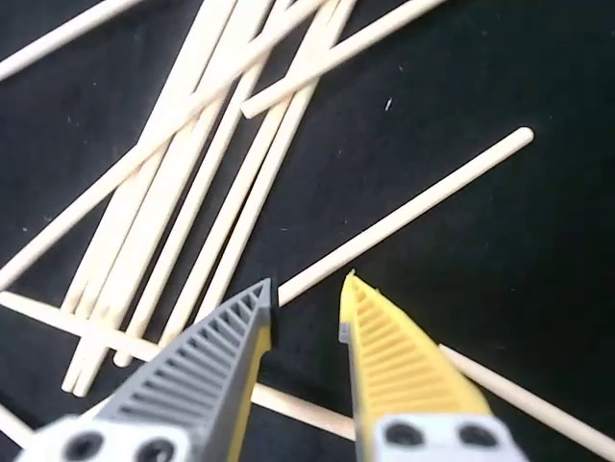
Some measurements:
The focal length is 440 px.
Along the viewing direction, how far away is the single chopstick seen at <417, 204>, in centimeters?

14.8 cm

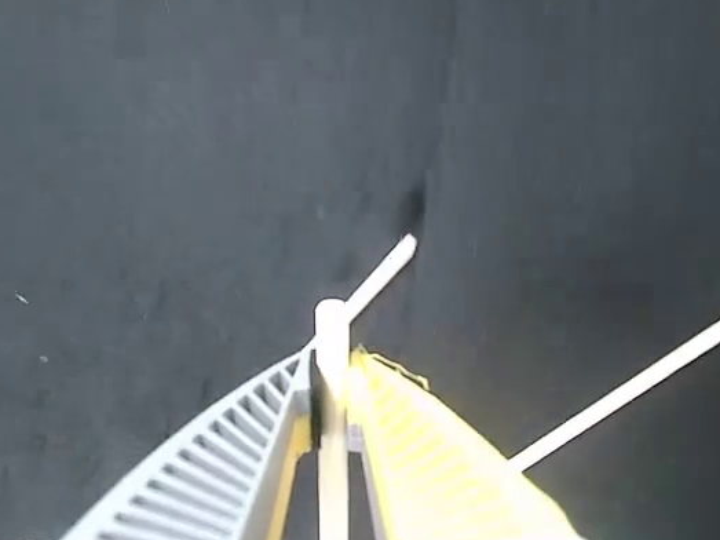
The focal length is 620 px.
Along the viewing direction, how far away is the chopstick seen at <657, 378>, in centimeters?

23.8 cm

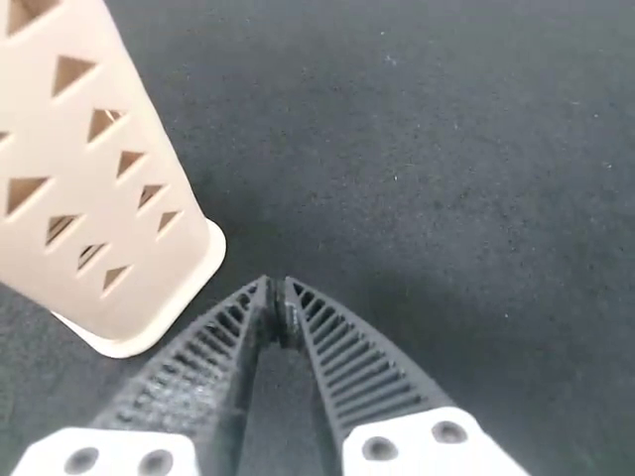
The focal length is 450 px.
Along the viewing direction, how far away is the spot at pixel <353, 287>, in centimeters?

18.6 cm

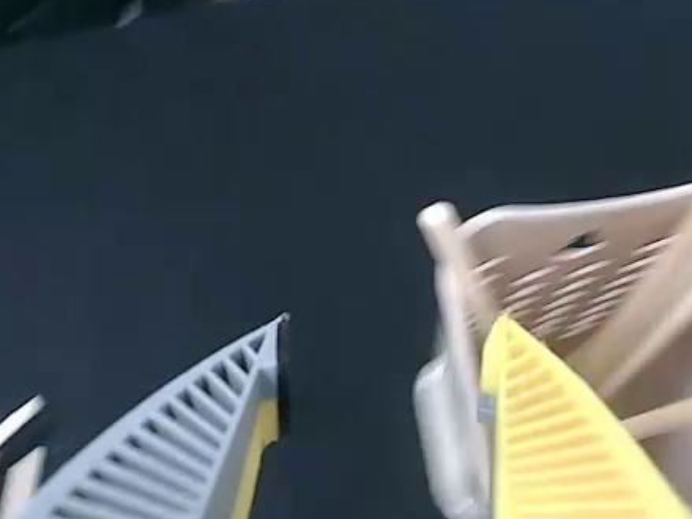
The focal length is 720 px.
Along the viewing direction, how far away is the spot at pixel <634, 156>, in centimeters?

35.3 cm

